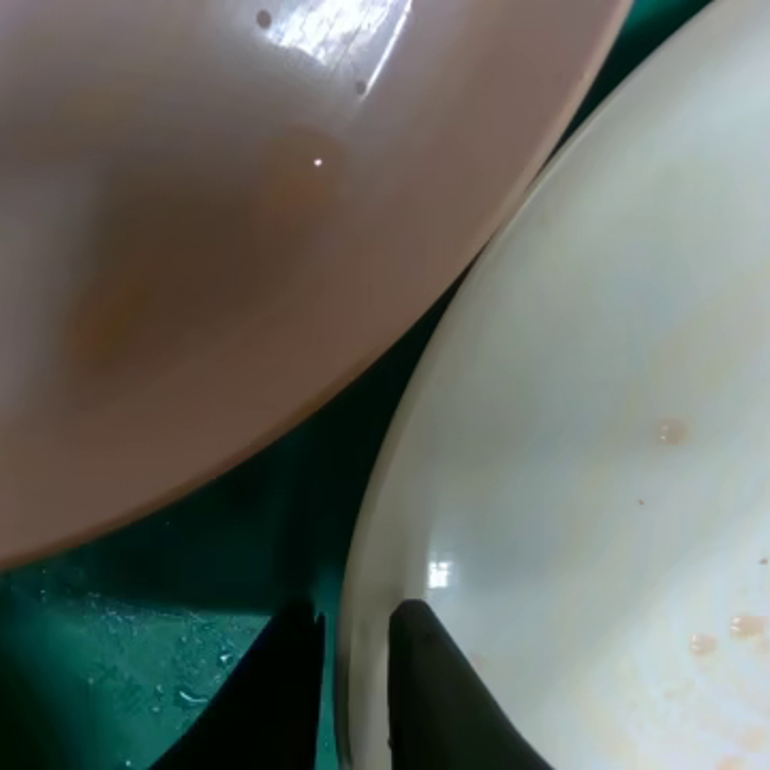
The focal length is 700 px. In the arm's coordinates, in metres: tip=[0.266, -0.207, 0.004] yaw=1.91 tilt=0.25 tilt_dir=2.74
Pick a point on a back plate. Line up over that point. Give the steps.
Back plate: pixel (54, 257)
Where the gripper would land: (347, 626)
Offset right in the picture ~ -0.035 m
Offset up in the picture ~ 0.051 m
Picture right, in the arm's axes = (cos(yaw), sin(yaw)) = (cos(1.91), sin(1.91)) = (-0.333, 0.943)
Picture up, in the arm's axes = (-sin(yaw), cos(yaw)) = (-0.943, -0.333)
Move = offset right * picture right + offset up * picture up = -0.035 * (-0.333, 0.943) + 0.051 * (-0.943, -0.333) = (-0.036, -0.050) m
Goal = tip + move = (0.266, -0.207) + (-0.036, -0.050) = (0.230, -0.257) m
Distance to move = sqrt((-0.036)**2 + (-0.050)**2) = 0.062 m
Lined up before moving (within 0.02 m)? 0.062 >= 0.02, so no
